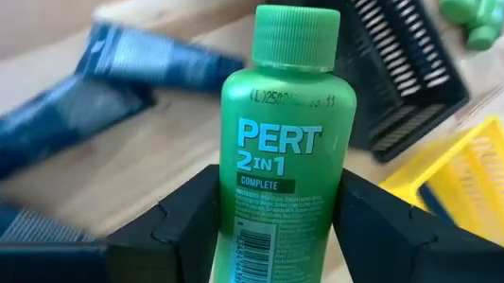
How far from the tips of my gripper is the small green bottle at column 285, row 143 in meters?
0.033
